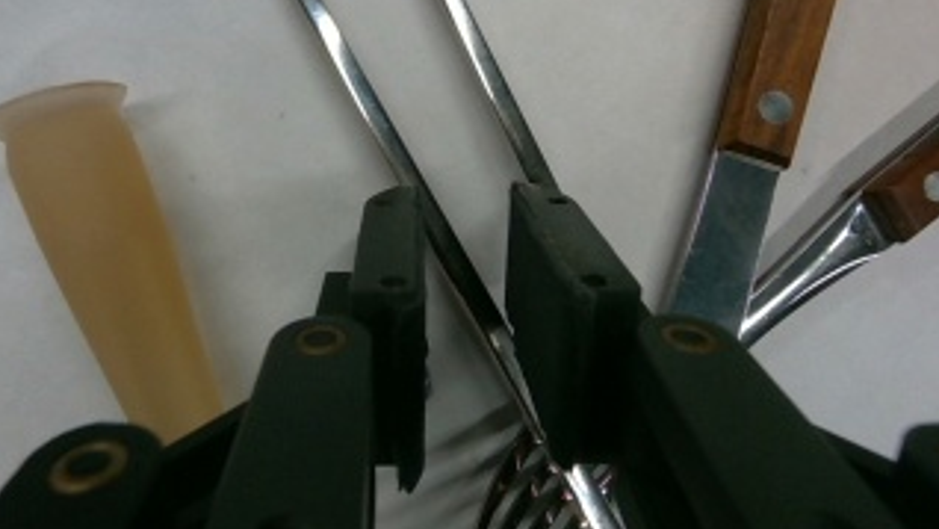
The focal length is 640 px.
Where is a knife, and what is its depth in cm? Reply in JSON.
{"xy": [733, 211], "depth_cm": 11.9}
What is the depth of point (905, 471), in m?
0.055
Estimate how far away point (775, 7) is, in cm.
11.8
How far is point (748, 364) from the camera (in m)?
0.064
